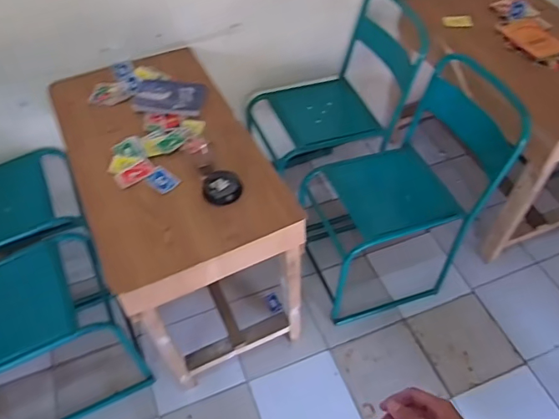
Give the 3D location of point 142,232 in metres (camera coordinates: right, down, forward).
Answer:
(-0.311, 0.053, 1.093)

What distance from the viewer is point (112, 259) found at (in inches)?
41.14

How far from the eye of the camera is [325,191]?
1546mm

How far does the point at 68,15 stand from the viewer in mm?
1553

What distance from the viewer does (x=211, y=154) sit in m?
1.25

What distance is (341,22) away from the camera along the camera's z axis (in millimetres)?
1759

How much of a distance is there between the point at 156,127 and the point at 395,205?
83.5cm

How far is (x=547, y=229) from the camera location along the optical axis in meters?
1.83

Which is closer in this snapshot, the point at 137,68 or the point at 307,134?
the point at 137,68

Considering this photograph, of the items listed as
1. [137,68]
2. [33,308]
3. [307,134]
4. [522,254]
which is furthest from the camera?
[522,254]

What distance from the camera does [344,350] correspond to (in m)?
1.62

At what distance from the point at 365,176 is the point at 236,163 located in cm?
64.3

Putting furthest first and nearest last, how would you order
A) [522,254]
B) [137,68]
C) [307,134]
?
[522,254], [307,134], [137,68]

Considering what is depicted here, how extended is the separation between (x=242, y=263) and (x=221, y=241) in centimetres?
7.1

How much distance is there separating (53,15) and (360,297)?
1.39 meters

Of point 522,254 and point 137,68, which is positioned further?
point 522,254

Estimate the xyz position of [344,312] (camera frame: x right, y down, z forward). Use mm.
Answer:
(228, 360, 1672)

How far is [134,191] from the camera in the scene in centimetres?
119.5

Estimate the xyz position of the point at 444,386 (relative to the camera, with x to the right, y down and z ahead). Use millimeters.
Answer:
(540, 581, 1563)

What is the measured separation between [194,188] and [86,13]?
81.5cm

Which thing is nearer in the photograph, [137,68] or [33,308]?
[33,308]

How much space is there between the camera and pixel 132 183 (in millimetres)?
1221

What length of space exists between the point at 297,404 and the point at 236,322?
0.33 metres
